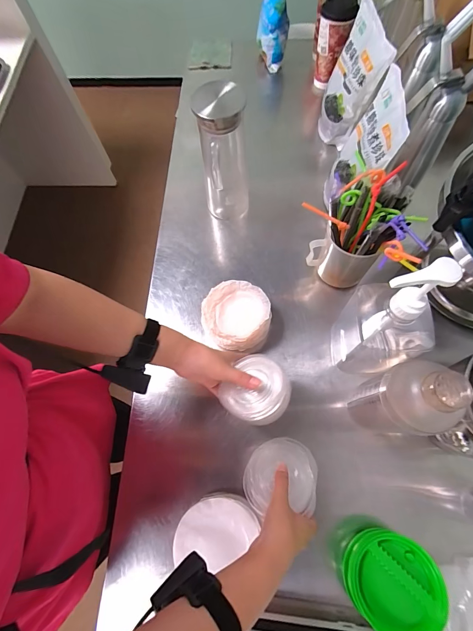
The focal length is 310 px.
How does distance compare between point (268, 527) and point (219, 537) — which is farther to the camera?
point (219, 537)

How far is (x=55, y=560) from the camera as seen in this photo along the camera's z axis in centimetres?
35.7

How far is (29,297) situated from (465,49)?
101.7 cm

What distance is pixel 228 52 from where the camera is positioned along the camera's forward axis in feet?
3.311

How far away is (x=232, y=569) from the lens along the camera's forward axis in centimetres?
36.5

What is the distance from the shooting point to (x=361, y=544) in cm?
47.1

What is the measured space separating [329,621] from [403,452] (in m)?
0.342

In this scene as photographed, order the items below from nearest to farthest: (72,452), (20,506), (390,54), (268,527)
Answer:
1. (20,506)
2. (268,527)
3. (72,452)
4. (390,54)

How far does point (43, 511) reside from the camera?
1.201 ft

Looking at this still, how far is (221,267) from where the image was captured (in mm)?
700

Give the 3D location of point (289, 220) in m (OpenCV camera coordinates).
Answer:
(0.122, -0.221, 0.724)

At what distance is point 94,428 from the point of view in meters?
0.528

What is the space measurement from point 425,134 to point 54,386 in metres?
0.799

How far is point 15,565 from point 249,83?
1.295 meters

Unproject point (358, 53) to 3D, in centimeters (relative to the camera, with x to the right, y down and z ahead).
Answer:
(26.9, -57.8, 68.4)

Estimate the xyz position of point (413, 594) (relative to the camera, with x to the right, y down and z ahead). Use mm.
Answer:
(247, 388, 432)

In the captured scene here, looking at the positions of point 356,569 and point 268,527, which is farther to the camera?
point 356,569

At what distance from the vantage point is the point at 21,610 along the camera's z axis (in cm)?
34.8

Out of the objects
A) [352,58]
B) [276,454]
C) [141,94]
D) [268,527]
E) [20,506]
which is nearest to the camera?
[20,506]

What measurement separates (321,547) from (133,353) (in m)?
0.522

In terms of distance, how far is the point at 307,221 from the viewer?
706 millimetres

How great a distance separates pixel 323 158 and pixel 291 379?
62.1cm

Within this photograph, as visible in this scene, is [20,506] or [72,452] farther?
[72,452]
